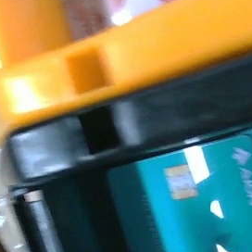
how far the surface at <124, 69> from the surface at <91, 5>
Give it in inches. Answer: My estimate is 3.3 inches.
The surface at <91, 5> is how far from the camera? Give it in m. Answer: It's about 0.133 meters away.
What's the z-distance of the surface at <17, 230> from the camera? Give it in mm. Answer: Depth: 157 millimeters.
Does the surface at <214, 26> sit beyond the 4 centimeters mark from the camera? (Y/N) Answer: Y
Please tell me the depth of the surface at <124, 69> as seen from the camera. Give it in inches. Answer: 2.3 inches.
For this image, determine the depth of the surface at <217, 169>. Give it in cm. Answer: I'd say 11.1 centimeters.
